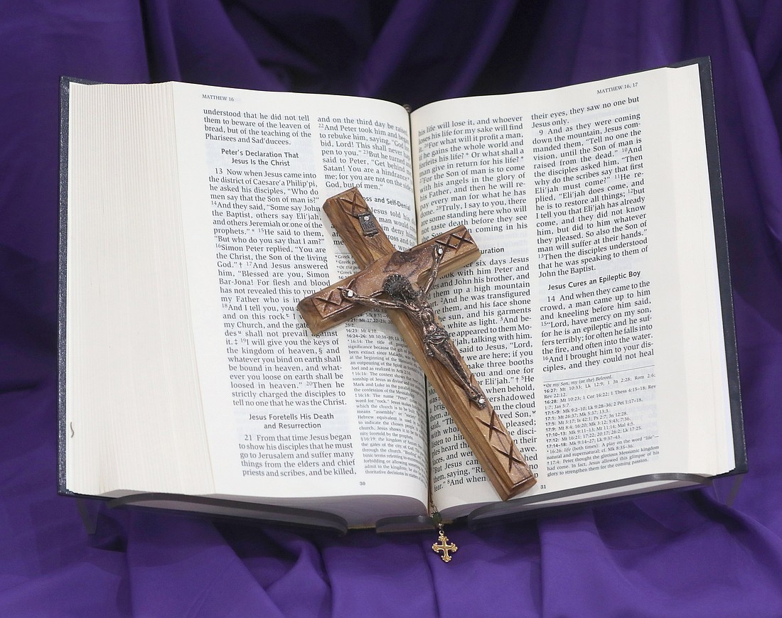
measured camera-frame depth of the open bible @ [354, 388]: 769 millimeters
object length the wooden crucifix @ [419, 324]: 171 millimeters
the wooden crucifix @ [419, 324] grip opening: 90 millimeters
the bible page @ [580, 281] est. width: 143 millimeters
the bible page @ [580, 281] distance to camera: 797 millimeters
